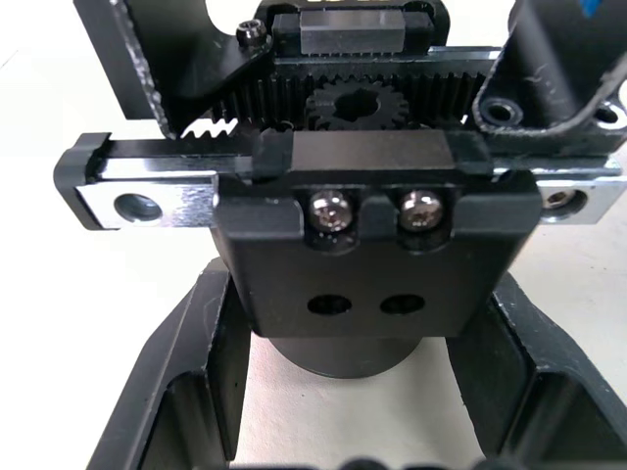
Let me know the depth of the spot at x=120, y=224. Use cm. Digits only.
6

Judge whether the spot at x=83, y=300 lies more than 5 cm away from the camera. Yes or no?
Yes.

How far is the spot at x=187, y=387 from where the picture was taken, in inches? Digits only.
2

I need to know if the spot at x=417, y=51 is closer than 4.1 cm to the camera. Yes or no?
No.

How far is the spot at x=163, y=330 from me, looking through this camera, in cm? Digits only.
7

